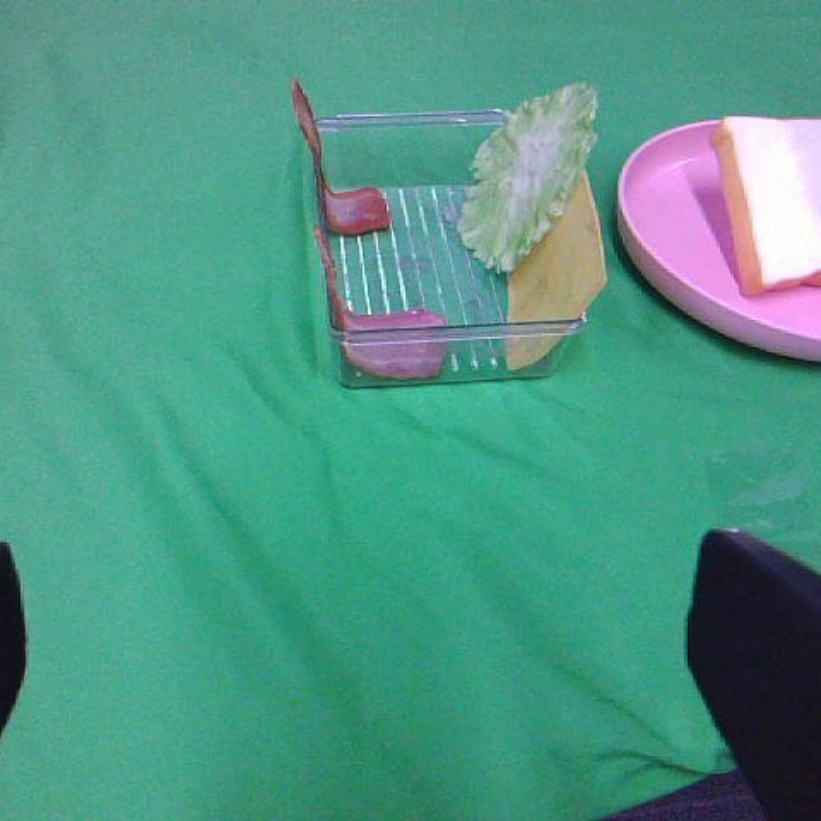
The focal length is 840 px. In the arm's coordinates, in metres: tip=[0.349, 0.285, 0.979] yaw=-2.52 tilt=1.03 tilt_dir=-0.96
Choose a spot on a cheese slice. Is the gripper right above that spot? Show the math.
Cheese slice: at (561, 291)
Where the gripper would land: below the picture
Offset right in the picture ≈ 0.119 m
Offset up in the picture ≈ 0.262 m
Picture right, in the arm's axes = (cos(yaw), sin(yaw)) = (cos(-2.52), sin(-2.52)) = (-0.813, -0.582)
Picture up, in the arm's axes = (-sin(yaw), cos(yaw)) = (0.582, -0.813)
Move = offset right · picture right + offset up · picture up = 0.119 · (-0.813, -0.582) + 0.262 · (0.582, -0.813) = (0.056, -0.282) m
Target = tip + move = (0.349, 0.285) + (0.056, -0.282) = (0.405, 0.003) m
Length of the move = √(0.056² + (-0.282)²) = 0.288 m
Lined up (within 0.02 m)? 0.288 ≥ 0.02, so no
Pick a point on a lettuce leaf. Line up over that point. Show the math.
Lettuce leaf: at (541, 173)
Where the gripper would land: below the picture
Offset right in the picture ≈ 0.116 m
Offset up in the picture ≈ 0.345 m
Picture right, in the arm's axes = (cos(yaw), sin(yaw)) = (cos(-2.52), sin(-2.52)) = (-0.813, -0.582)
Picture up, in the arm's axes = (-sin(yaw), cos(yaw)) = (0.582, -0.813)
Move = offset right · picture right + offset up · picture up = 0.116 · (-0.813, -0.582) + 0.345 · (0.582, -0.813) = (0.106, -0.348) m
Target = tip + move = (0.349, 0.285) + (0.106, -0.348) = (0.455, -0.063) m
Length of the move = √(0.106² + (-0.348)²) = 0.364 m
Lined up before moving (within 0.02 m)? 0.364 ≥ 0.02, so no
